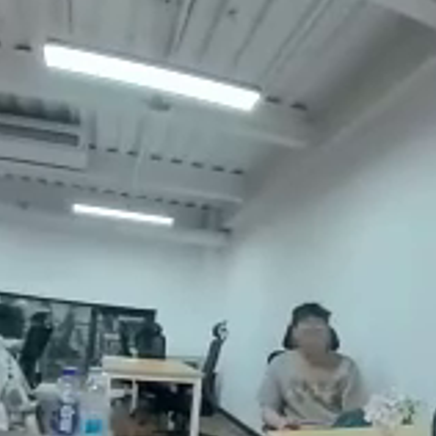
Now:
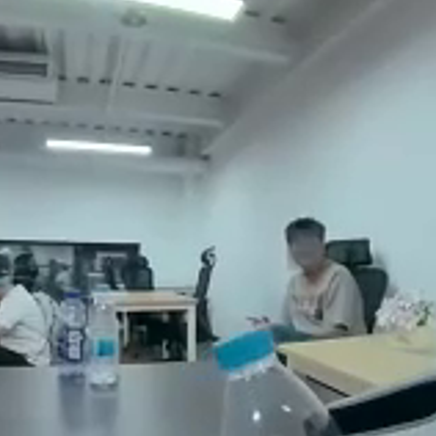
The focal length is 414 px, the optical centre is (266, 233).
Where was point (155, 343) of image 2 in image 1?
[162, 412]
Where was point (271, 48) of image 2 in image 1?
[290, 133]
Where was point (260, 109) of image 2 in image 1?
[279, 189]
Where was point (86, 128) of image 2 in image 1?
[113, 194]
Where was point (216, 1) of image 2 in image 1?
[236, 93]
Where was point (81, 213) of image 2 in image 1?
[102, 276]
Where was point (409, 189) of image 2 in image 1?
[415, 278]
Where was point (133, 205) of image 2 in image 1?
[153, 272]
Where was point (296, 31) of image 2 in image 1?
[315, 117]
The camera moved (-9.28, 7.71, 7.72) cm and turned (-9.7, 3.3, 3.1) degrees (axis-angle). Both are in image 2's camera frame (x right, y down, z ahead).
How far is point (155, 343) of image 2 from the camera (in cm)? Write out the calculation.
Match in image 1: (162, 412)
Lens distortion: too large to triangulate
Estimated depth ≈ 442.6 cm
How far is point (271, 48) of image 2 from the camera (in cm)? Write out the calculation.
Match in image 1: (290, 133)
Lens distortion: too large to triangulate
Estimated depth ≈ 330.3 cm
